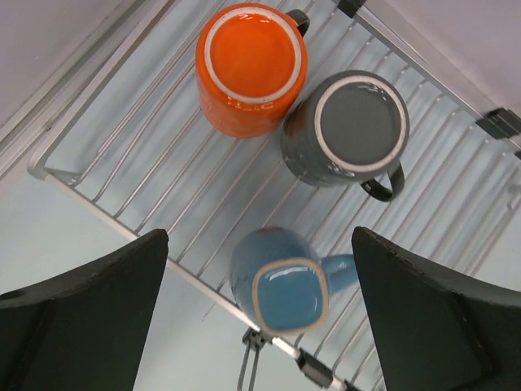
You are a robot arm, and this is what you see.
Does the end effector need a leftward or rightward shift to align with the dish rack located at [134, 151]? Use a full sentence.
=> Horizontally, the dish rack located at [134, 151] is offset from the gripper to the left.
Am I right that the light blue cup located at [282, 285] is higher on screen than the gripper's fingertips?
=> No.
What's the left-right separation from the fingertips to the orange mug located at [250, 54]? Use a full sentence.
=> The left-right offset of the orange mug located at [250, 54] with respect to the end effector is 0.7 centimeters to the left.
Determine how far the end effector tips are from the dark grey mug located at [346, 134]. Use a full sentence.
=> The Euclidean distance from the gripper fingertips to the dark grey mug located at [346, 134] is 12.5 centimeters.
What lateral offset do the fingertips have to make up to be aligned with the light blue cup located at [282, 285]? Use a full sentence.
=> Taken left-right from the claw, the light blue cup located at [282, 285] is located 1.5 centimeters to the right.
